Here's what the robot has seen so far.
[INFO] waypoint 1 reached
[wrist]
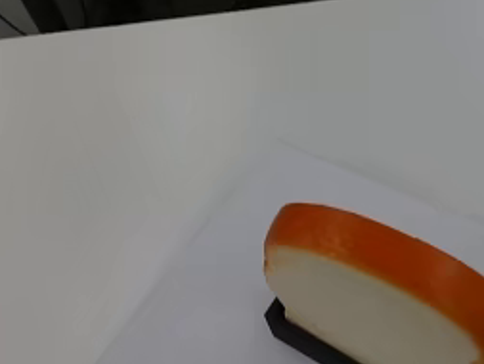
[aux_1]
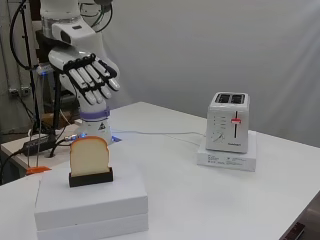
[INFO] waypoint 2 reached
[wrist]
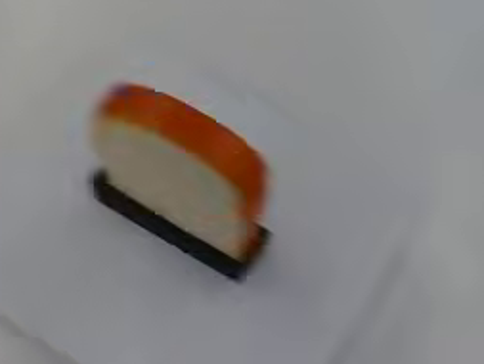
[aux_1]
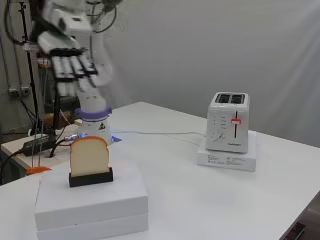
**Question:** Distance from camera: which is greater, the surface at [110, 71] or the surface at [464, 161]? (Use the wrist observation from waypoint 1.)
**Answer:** surface at [110, 71]

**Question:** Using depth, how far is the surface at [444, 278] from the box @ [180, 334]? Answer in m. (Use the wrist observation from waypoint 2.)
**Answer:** 0.165

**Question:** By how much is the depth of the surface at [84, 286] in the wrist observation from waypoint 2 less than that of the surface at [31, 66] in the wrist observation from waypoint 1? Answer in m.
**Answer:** 0.090

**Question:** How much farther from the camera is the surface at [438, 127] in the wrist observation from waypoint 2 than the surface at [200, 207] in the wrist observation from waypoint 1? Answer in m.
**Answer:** 0.064

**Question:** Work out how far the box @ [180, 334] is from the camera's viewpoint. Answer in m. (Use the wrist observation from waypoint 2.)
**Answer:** 0.330

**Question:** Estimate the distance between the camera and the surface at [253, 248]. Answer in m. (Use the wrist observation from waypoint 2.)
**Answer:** 0.335

